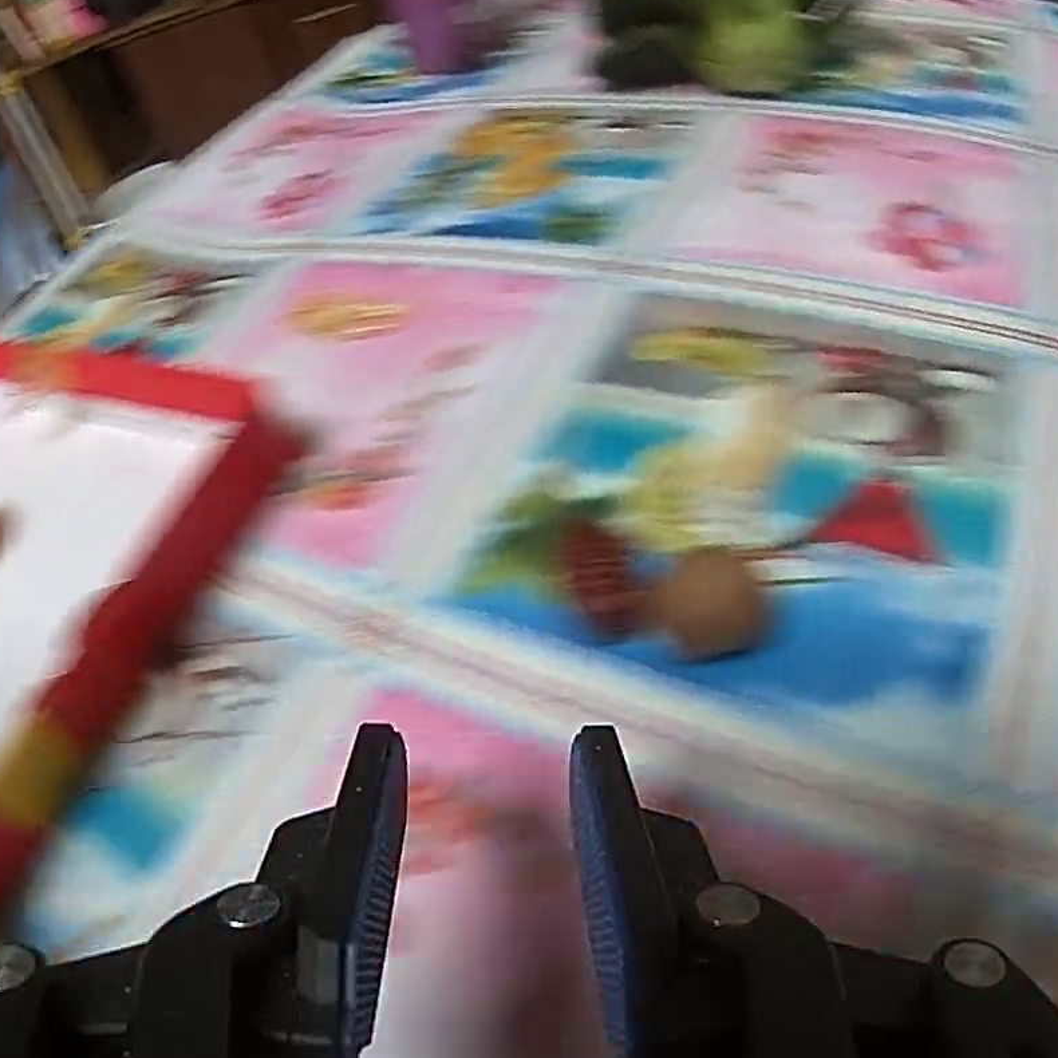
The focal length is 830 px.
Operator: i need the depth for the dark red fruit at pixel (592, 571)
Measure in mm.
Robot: 172 millimeters
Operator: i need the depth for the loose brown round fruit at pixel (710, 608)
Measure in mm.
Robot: 153 millimeters
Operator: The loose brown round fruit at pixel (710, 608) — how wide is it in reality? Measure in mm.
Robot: 23 millimeters
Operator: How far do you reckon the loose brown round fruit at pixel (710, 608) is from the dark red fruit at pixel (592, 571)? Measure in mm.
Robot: 28 millimeters
